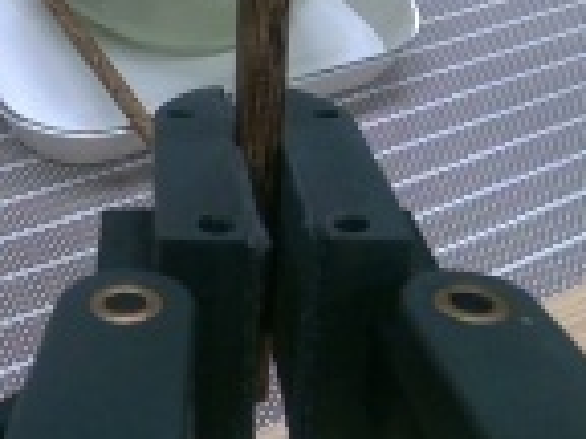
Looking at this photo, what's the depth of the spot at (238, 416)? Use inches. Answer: 3.3
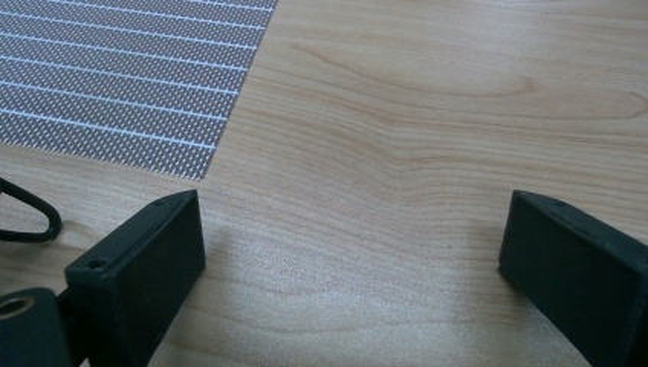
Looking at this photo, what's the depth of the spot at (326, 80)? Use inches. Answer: 5.2
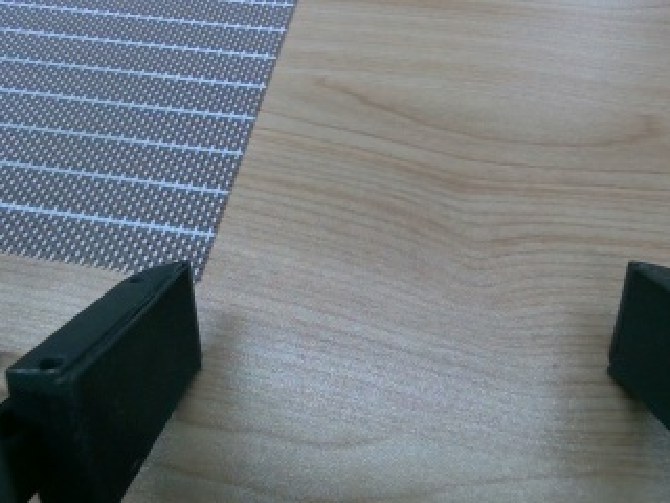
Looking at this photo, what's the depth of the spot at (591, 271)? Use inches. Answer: 4.1
